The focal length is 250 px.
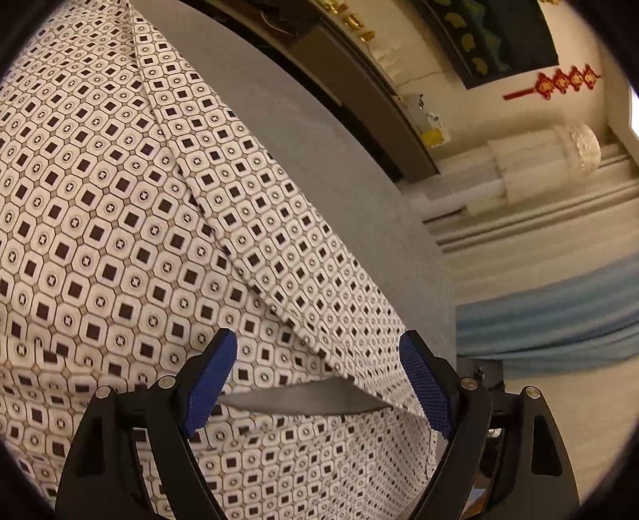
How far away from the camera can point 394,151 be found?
4.798 feet

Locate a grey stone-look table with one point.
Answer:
(320, 152)

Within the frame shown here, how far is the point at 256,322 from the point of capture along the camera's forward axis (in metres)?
0.15

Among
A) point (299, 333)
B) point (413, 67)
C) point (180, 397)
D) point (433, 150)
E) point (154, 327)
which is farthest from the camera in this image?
point (433, 150)

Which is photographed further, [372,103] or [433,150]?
[433,150]

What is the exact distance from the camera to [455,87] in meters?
1.20

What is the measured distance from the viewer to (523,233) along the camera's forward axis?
4.550 ft

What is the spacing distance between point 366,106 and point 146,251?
1.47 metres

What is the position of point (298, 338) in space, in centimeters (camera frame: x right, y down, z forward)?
(-1.3, 5.3, 17.4)

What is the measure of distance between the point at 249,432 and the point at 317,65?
144.7cm

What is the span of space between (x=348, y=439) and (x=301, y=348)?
107mm

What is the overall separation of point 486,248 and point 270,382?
199.3 centimetres

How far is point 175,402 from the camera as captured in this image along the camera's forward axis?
69 mm

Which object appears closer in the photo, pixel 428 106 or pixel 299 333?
pixel 299 333

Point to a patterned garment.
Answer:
[120, 224]

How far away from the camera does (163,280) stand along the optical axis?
0.11 meters

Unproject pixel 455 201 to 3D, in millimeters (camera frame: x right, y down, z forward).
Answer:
(1082, -505, 1652)

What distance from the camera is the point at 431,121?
4.743 feet

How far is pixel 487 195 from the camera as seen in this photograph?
1.51 meters
